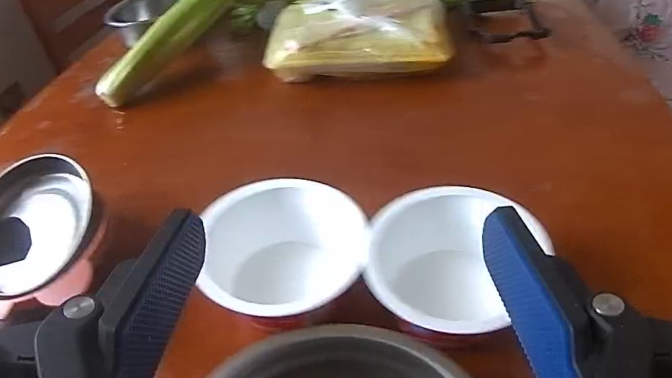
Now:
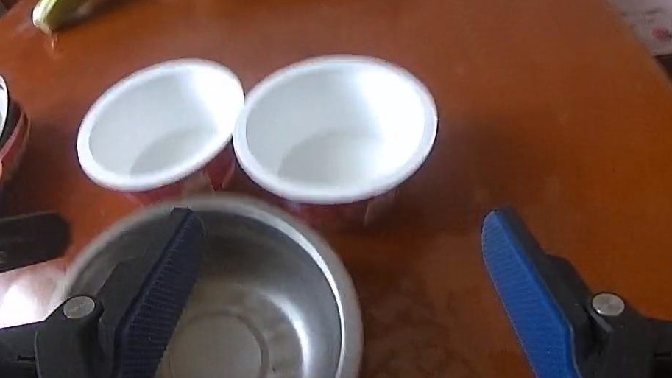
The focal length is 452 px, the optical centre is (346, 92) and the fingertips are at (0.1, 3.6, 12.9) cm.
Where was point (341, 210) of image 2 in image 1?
[465, 337]
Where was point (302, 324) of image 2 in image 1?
out of view
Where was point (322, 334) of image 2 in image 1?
out of view
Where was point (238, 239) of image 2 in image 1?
[360, 362]
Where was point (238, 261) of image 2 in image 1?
out of view
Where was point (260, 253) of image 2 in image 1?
[382, 374]
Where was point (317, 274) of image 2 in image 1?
out of view
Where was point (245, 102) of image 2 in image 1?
[368, 230]
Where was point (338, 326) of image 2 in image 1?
out of view
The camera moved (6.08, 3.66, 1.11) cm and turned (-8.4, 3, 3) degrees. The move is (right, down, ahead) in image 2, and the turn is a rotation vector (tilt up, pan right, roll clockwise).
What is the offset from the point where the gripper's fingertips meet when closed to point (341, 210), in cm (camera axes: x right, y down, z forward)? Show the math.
Same point in image 1: (465, 337)
Lens distortion: too large to triangulate
Depth by eye ≈ 22.5 cm
Right of the camera = (x - centre x) * depth / focal length = (341 - 346) * 22.5 / 452 = -0.2 cm
Down from the camera = (y - centre y) * depth / focal length = (210 - 92) * 22.5 / 452 = 5.9 cm
From the fingertips = (right, down, depth) - fingertips = (-0.2, 5.9, 22.5) - (0.1, 3.6, 12.9) = (-0.3, 2.3, 9.6) cm
If I closed now, would that point be between the fingertips? no
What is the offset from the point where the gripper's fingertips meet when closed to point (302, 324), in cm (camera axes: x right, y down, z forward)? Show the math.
Same point in image 1: out of view, so can't triangulate
Depth by eye ≈ 19.4 cm
Right of the camera ≈ -2.1 cm
Down from the camera ≈ 11.0 cm
From the fingertips = (right, down, depth) - fingertips = (-2.1, 11.0, 19.4) - (0.1, 3.6, 12.9) = (-2.2, 7.4, 6.5) cm
If I closed now, would that point be between the fingertips? no
